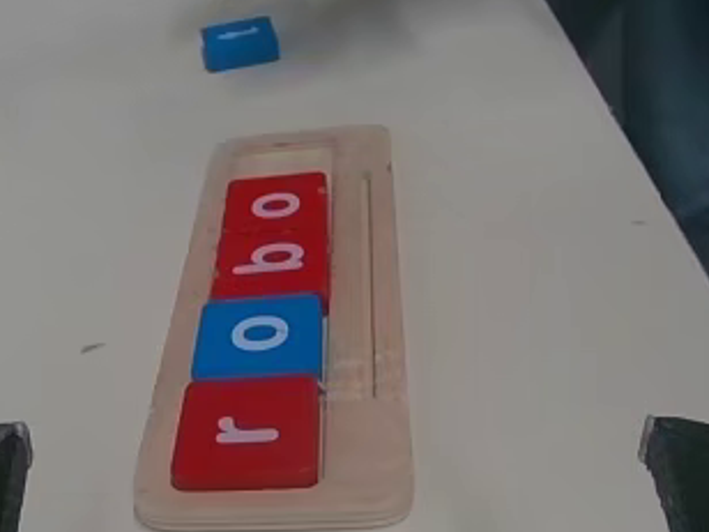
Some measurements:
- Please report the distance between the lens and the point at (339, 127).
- 32.2 cm
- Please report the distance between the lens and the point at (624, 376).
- 21.5 cm
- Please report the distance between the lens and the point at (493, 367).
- 22.1 cm
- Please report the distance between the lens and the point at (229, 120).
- 34.1 cm
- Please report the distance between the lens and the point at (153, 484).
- 19.0 cm
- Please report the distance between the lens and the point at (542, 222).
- 26.9 cm
